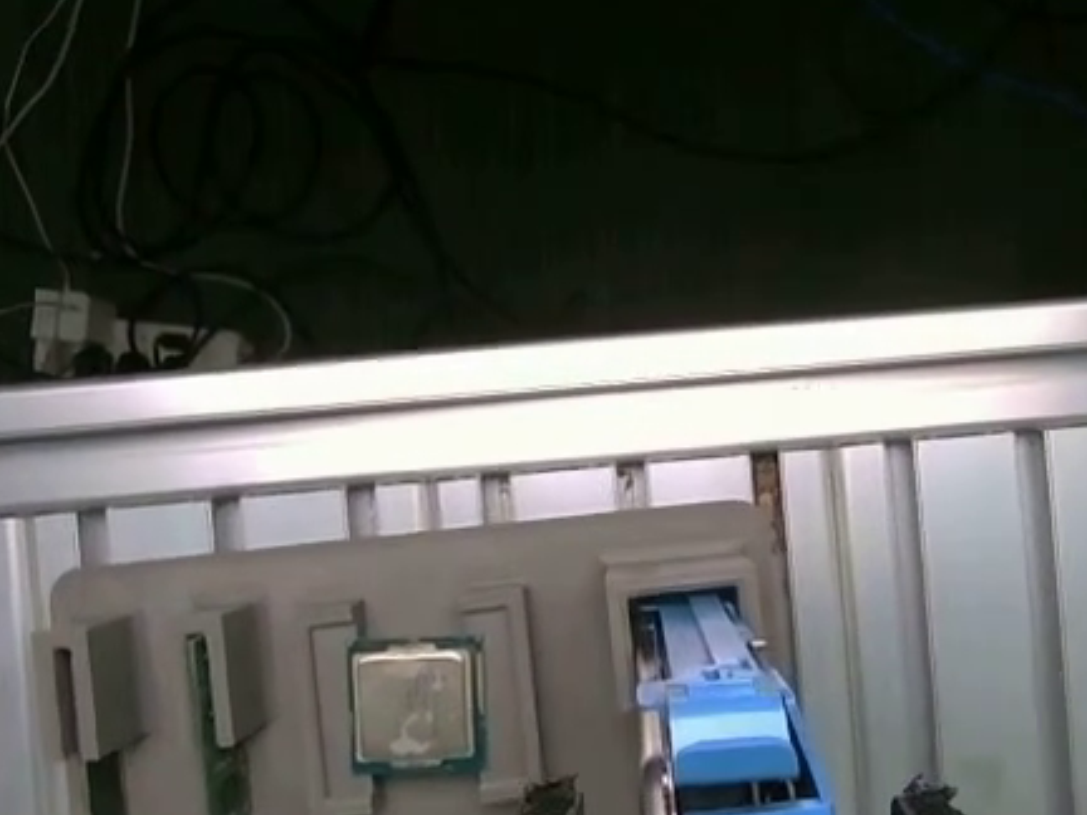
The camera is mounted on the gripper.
the processor chip @ (416, 687) aperture needed ... 3.5 cm
the processor chip @ (416, 687) range from camera ... 26.9 cm
